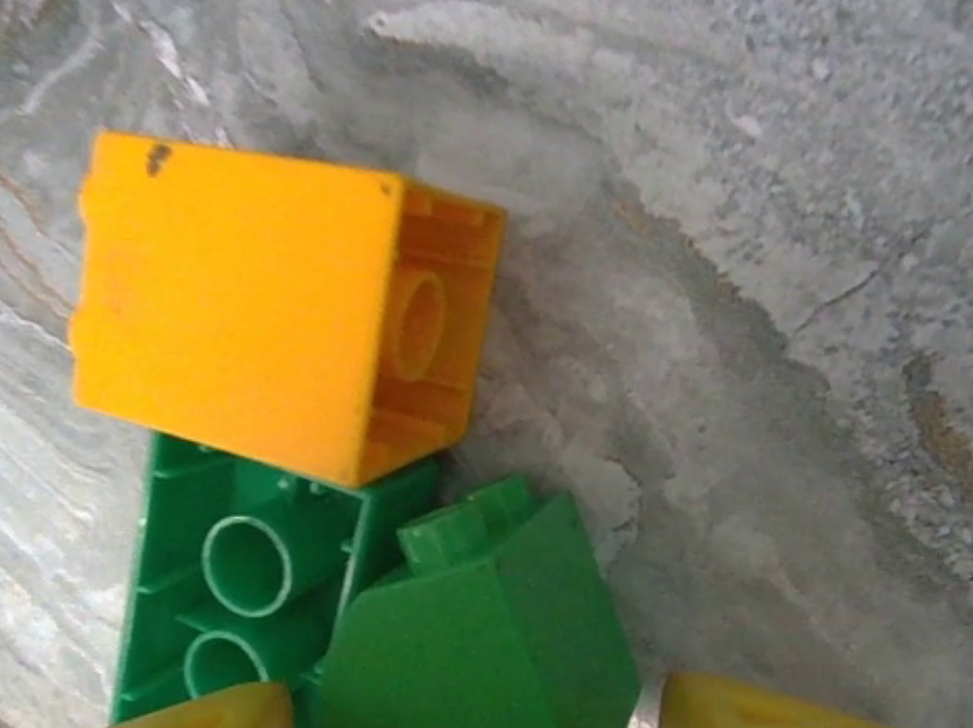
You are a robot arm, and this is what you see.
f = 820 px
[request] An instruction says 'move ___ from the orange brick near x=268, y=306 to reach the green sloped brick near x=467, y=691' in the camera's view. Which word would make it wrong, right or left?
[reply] left
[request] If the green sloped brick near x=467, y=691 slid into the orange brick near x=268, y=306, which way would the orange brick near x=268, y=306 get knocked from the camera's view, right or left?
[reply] left
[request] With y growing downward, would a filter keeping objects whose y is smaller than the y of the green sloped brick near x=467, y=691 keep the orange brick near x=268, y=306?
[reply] yes
